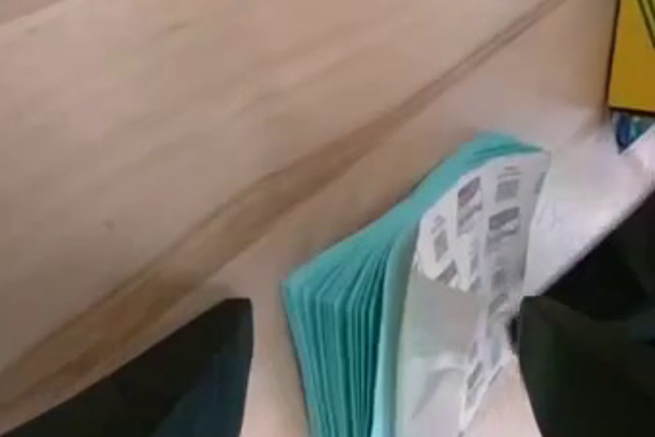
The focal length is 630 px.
**Question:** Tell me the up/down offset of the packet at pixel (416, 327) relative to the end effector's line of sight in the wrist image.
**Answer:** Looks like 0.4 inches down.

**Question:** Where is the packet at pixel (416, 327) left-right relative to the gripper fingers, and how far?
**Answer:** Roughly 0.3 inches right.

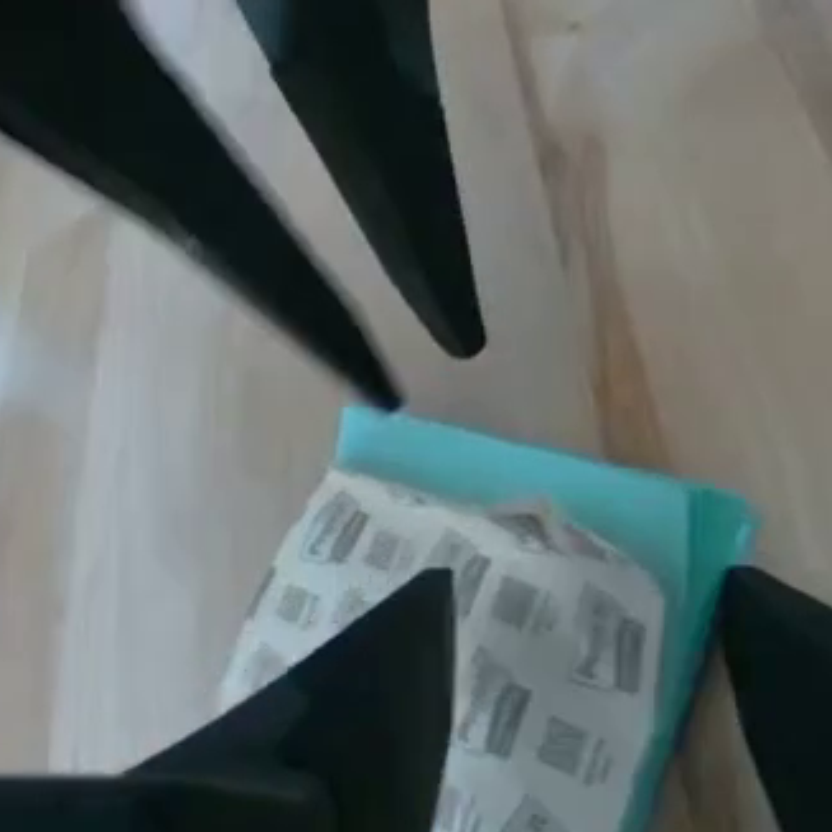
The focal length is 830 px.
**Question:** Where is the small teal-edged packet at pixel (489, 634) left-right relative to the gripper fingers, and how far?
**Answer:** Roughly 0.5 inches left.

